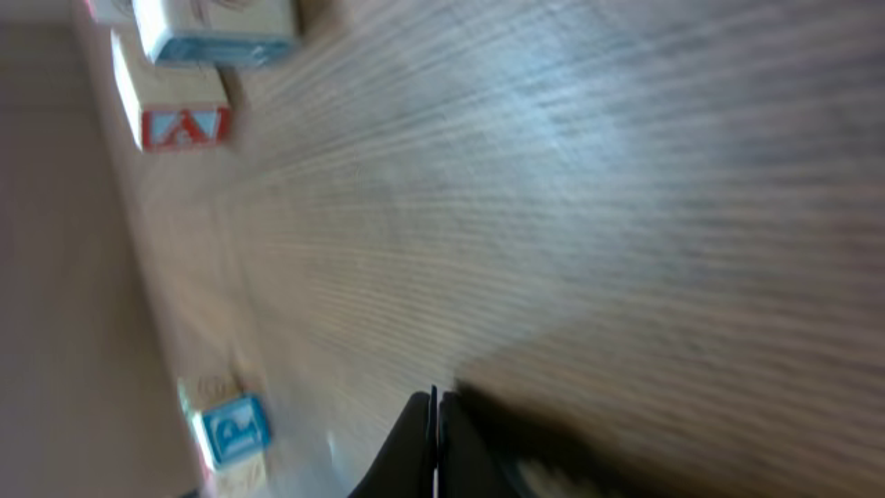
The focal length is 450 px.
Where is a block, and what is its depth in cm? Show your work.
Pixel: (213, 32)
Opposite edges: (141, 33), (295, 33)
Size in pixels = 295 - 141 = 154 px
True size ≈ 3.6 cm
Depth = focal length · true size / size in pixels = 450 · 3.6 / 154 = 10.5 cm
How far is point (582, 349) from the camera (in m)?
0.07
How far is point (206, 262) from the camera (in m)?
0.26
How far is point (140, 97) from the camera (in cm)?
14.7
